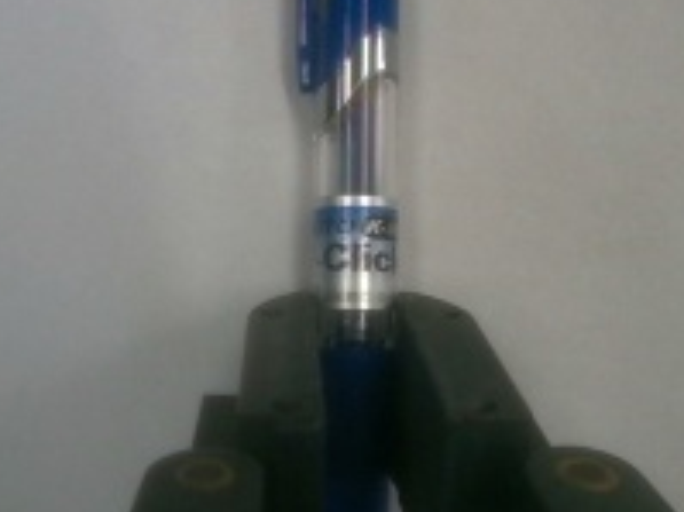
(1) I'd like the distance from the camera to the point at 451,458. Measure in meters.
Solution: 0.07
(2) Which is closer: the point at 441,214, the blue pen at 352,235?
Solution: blue pen at 352,235
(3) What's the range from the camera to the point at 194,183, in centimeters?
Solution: 11
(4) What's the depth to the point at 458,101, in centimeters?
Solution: 12
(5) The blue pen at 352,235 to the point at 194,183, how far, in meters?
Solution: 0.03
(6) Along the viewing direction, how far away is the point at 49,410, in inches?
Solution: 4
